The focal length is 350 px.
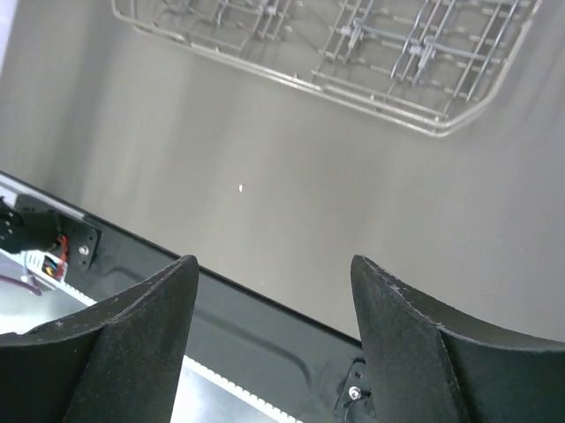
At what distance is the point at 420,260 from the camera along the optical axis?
14.77 inches

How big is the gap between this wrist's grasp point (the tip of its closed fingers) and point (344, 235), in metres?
0.267

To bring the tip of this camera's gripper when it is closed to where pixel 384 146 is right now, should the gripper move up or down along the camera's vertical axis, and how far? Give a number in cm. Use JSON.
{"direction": "up", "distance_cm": 9.7}

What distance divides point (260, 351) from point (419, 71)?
376 millimetres

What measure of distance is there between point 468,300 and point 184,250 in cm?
35.6

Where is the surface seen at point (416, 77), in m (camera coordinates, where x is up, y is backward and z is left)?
(0.149, -0.371, -0.145)

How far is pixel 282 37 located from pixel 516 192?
32.1 cm

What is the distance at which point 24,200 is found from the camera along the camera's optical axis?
23.13 inches

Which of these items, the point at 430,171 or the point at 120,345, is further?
the point at 430,171

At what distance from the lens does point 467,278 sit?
35.9cm

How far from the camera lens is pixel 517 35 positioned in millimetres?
345

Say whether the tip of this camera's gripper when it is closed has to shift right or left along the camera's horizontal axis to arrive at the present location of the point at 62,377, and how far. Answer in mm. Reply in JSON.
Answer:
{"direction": "left", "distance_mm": 32}

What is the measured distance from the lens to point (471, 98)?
35.8cm

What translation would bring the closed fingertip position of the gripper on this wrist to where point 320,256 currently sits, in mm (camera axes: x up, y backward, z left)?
(-30, -266, -49)

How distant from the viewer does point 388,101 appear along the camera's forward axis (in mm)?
386

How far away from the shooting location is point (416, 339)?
7.9 centimetres

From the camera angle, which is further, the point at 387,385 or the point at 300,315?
the point at 300,315

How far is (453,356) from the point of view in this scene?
62mm

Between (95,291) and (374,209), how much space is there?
43.6 cm

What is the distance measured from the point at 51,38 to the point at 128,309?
69.4 cm

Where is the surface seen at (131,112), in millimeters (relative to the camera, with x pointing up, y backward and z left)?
(155, -520, 229)

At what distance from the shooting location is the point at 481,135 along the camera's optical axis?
35.6 cm

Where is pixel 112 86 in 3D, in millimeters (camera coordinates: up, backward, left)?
(199, -534, 265)

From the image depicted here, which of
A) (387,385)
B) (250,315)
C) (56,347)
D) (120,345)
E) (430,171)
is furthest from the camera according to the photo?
(250,315)

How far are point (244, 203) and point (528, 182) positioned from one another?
315 mm

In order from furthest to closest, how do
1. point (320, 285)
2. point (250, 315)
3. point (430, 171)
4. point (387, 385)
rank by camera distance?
point (250, 315)
point (320, 285)
point (430, 171)
point (387, 385)

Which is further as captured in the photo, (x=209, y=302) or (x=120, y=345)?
(x=209, y=302)
